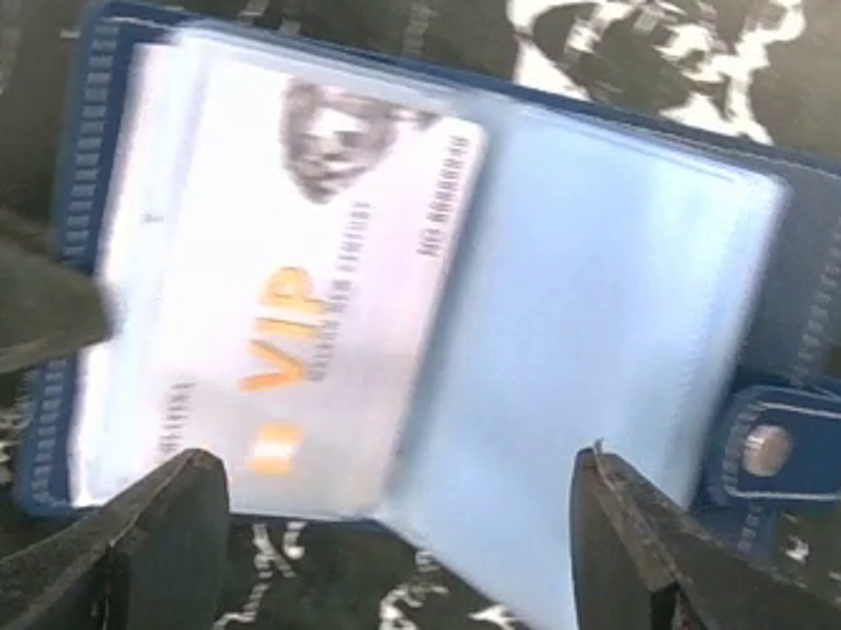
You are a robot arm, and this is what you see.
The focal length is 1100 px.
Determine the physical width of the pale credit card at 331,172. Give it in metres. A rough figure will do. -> 0.05 m
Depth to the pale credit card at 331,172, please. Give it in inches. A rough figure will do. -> 8 in
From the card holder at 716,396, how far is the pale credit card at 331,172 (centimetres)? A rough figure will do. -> 8 cm
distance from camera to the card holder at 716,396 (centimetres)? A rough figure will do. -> 19 cm
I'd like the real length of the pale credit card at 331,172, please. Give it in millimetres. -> 89 mm
